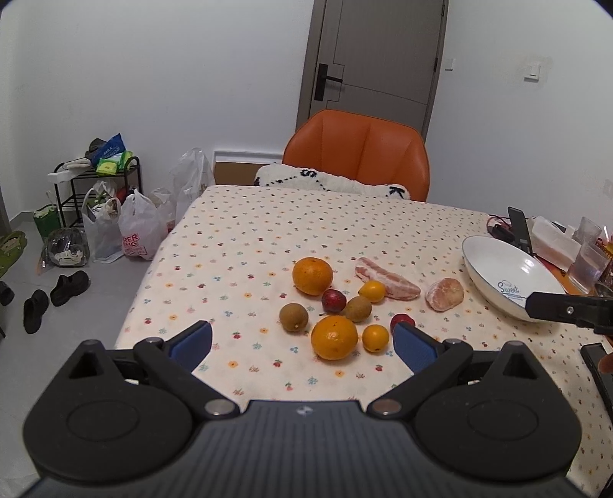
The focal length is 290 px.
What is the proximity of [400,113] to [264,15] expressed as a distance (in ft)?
3.459

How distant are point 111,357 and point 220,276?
234 millimetres

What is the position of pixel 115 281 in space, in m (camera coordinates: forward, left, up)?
(1.283, 1.011, -0.133)

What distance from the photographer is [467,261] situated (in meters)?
0.338

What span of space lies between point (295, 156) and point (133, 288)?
1062mm

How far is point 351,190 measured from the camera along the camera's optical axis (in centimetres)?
83.0

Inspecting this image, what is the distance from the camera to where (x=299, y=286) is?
0.964ft

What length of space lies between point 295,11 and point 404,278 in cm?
168.6

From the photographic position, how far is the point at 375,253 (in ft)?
1.308

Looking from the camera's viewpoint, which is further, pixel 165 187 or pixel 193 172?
pixel 165 187

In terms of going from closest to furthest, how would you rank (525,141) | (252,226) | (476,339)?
(476,339) < (252,226) < (525,141)

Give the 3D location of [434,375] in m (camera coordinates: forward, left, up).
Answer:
(0.072, -0.038, -0.035)

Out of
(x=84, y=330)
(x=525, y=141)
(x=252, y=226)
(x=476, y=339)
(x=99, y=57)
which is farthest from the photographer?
(x=99, y=57)

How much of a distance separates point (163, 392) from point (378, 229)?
445 millimetres

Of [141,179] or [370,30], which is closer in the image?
[370,30]

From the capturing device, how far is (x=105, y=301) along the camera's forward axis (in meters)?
1.159

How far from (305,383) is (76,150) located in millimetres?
2148

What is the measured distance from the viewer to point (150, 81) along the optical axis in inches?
51.05

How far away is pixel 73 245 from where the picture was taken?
126.8 centimetres

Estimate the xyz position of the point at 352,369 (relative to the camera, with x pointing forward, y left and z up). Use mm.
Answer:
(229, -41, -97)

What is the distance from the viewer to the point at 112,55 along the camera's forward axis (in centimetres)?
112.6

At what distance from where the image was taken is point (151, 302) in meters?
0.258

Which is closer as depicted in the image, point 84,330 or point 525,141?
point 525,141
